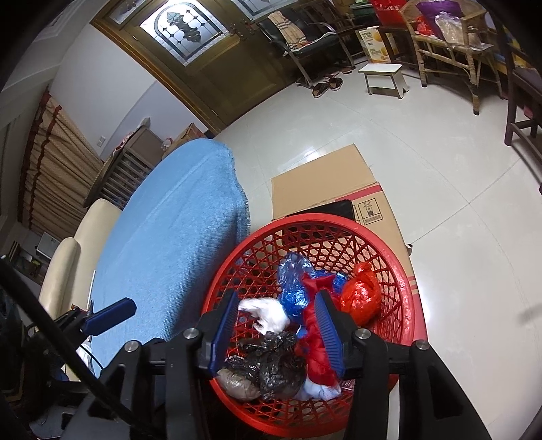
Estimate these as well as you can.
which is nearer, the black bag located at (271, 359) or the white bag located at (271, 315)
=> The black bag.
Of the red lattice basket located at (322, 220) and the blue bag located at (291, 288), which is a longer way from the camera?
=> The blue bag.
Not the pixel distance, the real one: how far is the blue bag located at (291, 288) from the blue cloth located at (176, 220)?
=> 20.4 cm.
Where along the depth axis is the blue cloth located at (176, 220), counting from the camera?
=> 30.5 cm.
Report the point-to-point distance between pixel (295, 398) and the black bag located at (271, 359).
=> 5.2 cm.
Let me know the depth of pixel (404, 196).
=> 73.8 cm.
